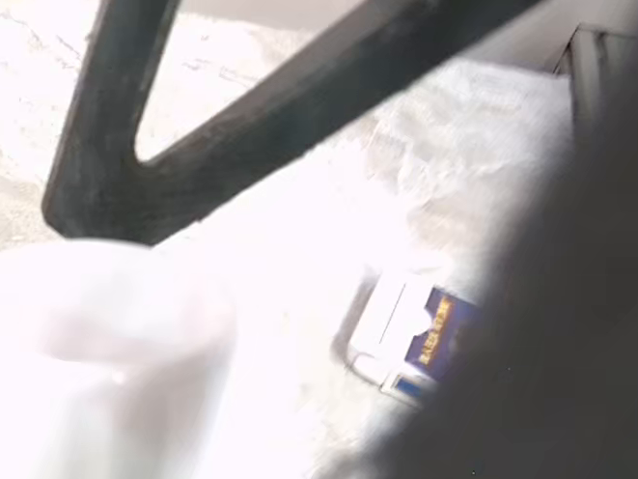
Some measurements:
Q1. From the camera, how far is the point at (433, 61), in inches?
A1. The depth is 4.3 inches.

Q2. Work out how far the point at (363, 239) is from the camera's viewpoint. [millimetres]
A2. Looks like 421 millimetres.

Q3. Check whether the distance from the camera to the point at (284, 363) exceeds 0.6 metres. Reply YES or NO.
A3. NO

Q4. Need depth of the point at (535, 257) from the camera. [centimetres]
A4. I'd say 6.9 centimetres.

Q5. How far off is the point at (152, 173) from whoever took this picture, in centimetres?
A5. Approximately 9.5 centimetres.

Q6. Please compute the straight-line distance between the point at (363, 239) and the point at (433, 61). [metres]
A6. I get 0.312 metres.

